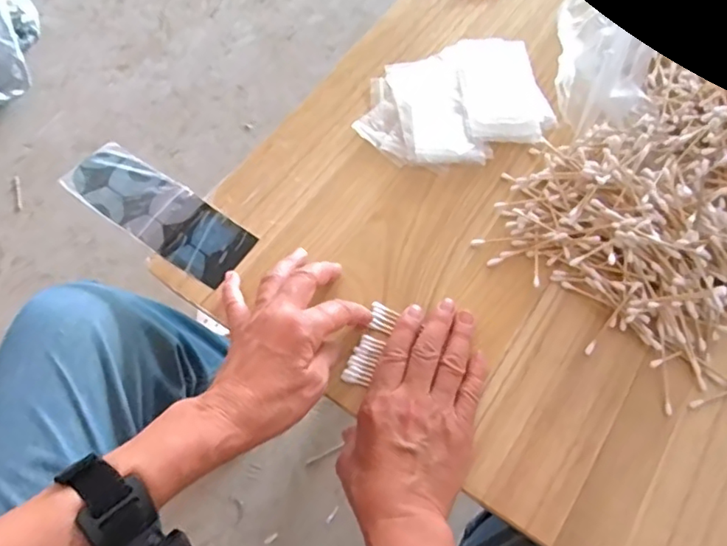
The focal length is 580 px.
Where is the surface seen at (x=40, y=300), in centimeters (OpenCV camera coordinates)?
(-26.4, 2.3, 47.2)

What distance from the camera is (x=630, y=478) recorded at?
1.379 feet

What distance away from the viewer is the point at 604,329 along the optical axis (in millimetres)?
468

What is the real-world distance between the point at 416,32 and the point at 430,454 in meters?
0.440

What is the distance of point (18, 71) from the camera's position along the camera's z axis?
1.199 meters

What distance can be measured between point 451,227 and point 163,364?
28.5cm

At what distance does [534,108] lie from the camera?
565 millimetres

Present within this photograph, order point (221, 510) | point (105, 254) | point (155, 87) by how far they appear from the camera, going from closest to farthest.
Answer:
point (221, 510)
point (105, 254)
point (155, 87)

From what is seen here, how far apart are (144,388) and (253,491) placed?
18.76 inches

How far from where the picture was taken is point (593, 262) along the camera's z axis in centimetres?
48.5

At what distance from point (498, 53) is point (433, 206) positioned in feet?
0.634

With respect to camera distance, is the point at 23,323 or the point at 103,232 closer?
the point at 23,323

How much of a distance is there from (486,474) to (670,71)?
0.414 meters

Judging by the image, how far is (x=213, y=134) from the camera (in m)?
1.193

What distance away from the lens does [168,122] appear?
1215 millimetres

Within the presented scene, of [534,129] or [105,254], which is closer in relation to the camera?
[534,129]

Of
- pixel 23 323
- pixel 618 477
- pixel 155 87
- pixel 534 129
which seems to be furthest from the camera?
pixel 155 87

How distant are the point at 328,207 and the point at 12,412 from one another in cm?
29.3

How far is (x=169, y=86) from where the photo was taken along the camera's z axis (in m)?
1.250

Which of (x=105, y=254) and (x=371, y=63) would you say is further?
(x=105, y=254)

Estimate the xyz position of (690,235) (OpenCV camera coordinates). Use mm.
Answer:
(261, -30, 459)

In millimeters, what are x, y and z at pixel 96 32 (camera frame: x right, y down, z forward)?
(-601, -540, 1295)

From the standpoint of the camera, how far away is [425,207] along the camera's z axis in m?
0.520
